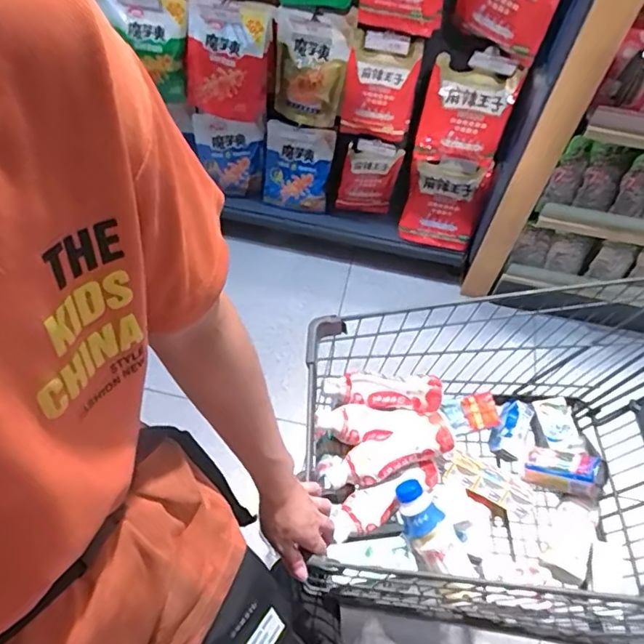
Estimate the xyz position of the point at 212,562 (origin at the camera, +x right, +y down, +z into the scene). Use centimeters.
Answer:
(-10.2, 22.4, 50.9)

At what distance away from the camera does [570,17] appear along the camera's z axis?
115.9cm

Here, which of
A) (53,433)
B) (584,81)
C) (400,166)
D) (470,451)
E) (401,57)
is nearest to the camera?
(53,433)

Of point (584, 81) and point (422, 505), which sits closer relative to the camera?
point (422, 505)

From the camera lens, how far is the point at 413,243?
5.654 ft

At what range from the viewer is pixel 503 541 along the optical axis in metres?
0.943

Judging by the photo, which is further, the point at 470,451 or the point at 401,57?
the point at 401,57

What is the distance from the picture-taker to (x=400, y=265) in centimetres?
175.9

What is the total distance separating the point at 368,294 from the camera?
1.745 metres

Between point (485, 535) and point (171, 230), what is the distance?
0.827 m

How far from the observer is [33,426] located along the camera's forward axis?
282 millimetres

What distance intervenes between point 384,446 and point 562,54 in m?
0.950

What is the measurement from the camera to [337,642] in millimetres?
745

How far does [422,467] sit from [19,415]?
689 millimetres

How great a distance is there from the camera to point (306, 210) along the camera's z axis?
1.737 m

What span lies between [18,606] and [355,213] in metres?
1.527

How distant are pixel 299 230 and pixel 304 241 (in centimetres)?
4.9

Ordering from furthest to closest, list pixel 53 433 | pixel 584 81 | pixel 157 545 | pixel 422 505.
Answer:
1. pixel 584 81
2. pixel 422 505
3. pixel 157 545
4. pixel 53 433

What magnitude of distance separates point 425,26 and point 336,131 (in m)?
0.388

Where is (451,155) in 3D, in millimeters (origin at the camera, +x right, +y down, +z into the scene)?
(352, -455, 1496)

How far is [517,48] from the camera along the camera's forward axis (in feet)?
4.086

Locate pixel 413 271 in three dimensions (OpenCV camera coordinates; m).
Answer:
(0.290, -0.161, 1.743)

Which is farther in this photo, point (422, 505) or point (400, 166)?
point (400, 166)
